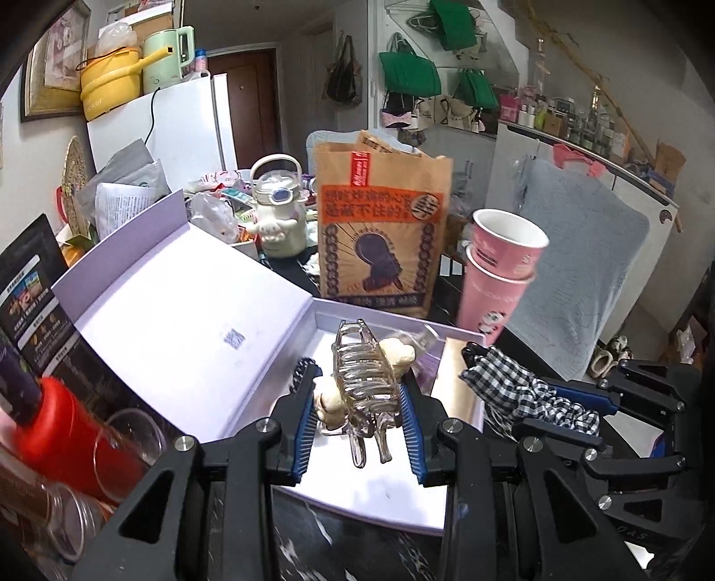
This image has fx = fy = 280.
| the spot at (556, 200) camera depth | 0.628 m |
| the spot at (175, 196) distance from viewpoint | 0.293 m |
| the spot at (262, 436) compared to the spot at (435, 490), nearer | the spot at (262, 436) |
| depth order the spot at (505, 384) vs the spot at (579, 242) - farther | the spot at (579, 242) |
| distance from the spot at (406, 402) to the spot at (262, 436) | 0.051 m |
